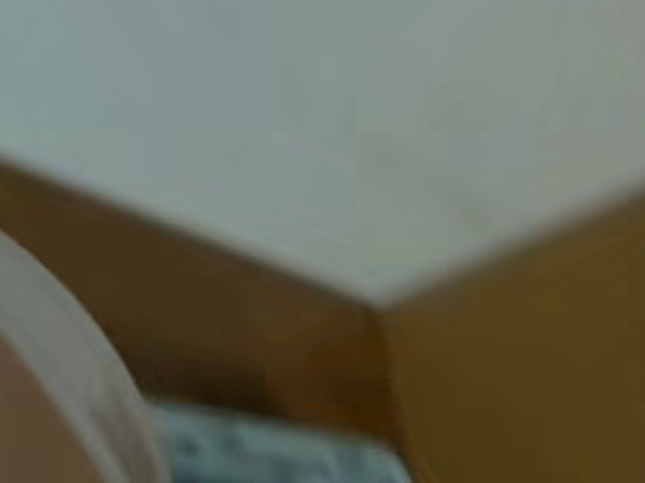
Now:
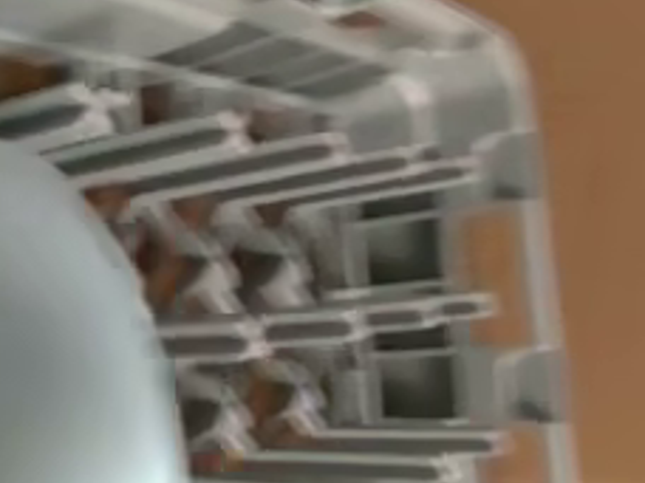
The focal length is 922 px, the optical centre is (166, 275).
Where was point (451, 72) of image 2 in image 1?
out of view
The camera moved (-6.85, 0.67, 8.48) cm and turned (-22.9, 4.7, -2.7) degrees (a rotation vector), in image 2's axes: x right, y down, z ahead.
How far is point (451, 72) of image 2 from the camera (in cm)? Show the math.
Match in image 1: out of view, so can't triangulate
Estimated depth ≈ 39.0 cm
